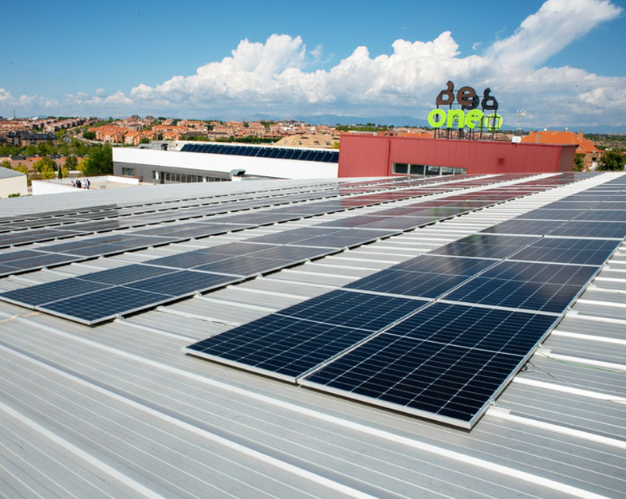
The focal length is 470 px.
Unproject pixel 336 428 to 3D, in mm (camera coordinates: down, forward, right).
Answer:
(2084, 5526, 278)

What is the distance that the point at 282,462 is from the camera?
4934 mm

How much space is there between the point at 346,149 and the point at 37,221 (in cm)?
3581

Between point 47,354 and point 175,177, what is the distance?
67000 mm

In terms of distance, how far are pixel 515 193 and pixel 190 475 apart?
84.9 feet

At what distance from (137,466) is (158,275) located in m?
6.81

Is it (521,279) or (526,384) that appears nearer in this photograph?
(526,384)

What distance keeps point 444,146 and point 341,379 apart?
4349cm

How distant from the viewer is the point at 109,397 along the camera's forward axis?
253 inches

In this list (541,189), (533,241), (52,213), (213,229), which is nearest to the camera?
(533,241)

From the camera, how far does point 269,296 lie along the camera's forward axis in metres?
9.96

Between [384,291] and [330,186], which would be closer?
[384,291]

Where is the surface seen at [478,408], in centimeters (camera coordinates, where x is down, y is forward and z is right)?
(175, 523, 183)

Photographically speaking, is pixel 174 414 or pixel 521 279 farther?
pixel 521 279

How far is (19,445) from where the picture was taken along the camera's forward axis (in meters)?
5.45

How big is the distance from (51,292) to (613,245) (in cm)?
1435

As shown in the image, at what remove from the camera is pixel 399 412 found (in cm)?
565

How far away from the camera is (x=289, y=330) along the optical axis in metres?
7.65

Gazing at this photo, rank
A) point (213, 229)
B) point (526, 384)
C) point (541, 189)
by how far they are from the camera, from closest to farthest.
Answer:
point (526, 384) < point (213, 229) < point (541, 189)

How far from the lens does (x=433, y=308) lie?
327 inches

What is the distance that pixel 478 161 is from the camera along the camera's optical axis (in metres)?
46.0

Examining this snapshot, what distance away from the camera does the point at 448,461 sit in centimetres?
489

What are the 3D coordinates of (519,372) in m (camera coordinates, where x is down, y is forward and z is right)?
(1.69, 6.52, 2.84)
